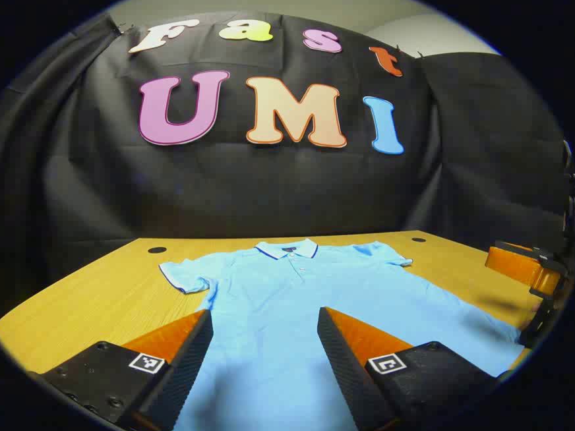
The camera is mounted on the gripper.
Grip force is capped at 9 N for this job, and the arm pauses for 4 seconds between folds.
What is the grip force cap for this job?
9 N

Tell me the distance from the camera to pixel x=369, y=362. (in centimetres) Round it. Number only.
6

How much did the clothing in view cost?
The photo doesn't show what it cost, so I can't tell.

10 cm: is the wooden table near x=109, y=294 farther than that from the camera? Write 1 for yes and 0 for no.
1

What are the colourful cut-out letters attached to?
The black cloth backdrop

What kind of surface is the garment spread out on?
A light wooden tabletop

